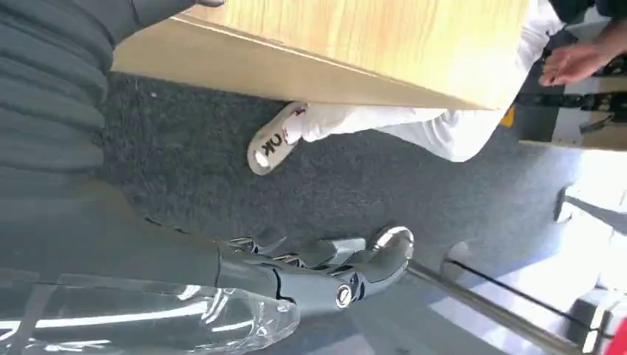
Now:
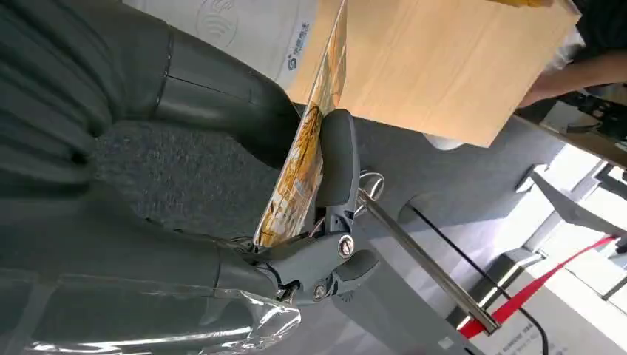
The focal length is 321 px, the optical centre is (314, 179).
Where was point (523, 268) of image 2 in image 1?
[609, 311]
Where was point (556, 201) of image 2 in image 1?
[608, 219]
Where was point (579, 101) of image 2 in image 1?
[578, 102]
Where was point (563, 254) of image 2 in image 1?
out of view
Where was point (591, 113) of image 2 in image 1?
[598, 108]
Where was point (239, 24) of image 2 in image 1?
out of view
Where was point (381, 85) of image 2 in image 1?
[352, 22]
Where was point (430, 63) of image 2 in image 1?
out of view
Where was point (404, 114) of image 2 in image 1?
[392, 62]
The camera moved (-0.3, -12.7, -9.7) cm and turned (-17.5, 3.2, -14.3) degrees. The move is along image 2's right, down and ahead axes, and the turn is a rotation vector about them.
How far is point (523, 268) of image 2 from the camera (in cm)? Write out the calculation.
Match in image 1: (609, 311)
Lens distortion: small
Without the rotation = (609, 311) rotated by (17.5, -3.2, 14.3) degrees = (528, 260)
Shift in y = 260 − 268 = -8 px, too small to triangulate
Estimated depth ≈ 451.8 cm
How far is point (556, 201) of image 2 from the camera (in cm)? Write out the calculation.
Match in image 1: (608, 219)
Lens distortion: small
Without the rotation = (608, 219) rotated by (17.5, -3.2, 14.3) degrees = (565, 187)
Shift in y = 187 − 201 = -14 px
Pixels from centre = 187 − 179 = 8 px
Depth = (focal length × move down − pixels from centre × move ahead) ÷ shift = (321 × (-12.7) − 8 × (-9.7)) ÷ (-14) = (-4076.7 − (-77.6)) ÷ (-14) = -3999.1 ÷ (-14) = 285.6 cm
